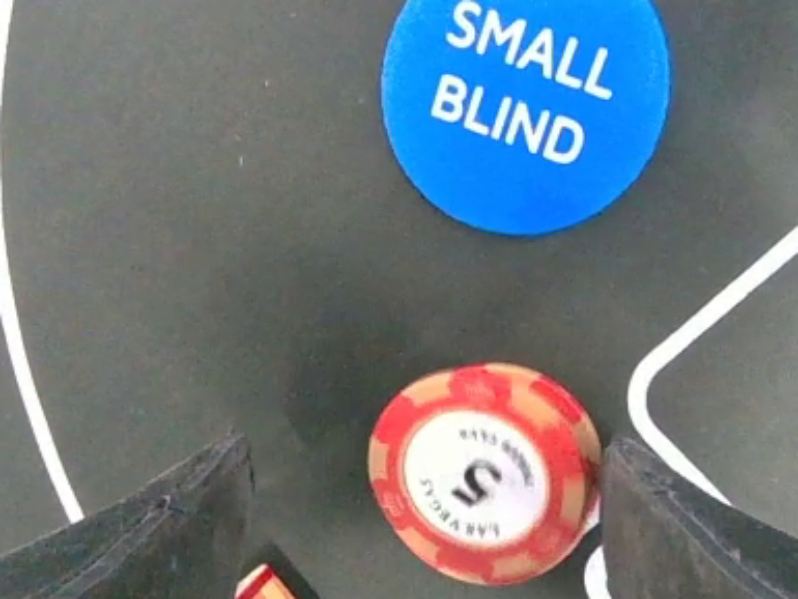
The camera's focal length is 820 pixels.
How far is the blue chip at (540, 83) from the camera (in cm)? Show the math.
True size ~ 4.8 cm
Opposite edges: (382, 83), (668, 83)
Size in pixels = 668 - 382 = 286 px
Depth = focal length * true size / size in pixels = 820 * 4.8 / 286 = 13.8 cm
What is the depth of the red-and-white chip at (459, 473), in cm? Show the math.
True size ~ 4.1 cm
Opposite edges: (369, 473), (595, 473)
Size in pixels = 595 - 369 = 226 px
Depth = focal length * true size / size in pixels = 820 * 4.1 / 226 = 14.9 cm
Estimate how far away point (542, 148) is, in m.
0.137
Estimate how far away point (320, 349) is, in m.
0.163
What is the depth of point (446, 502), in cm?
14.8
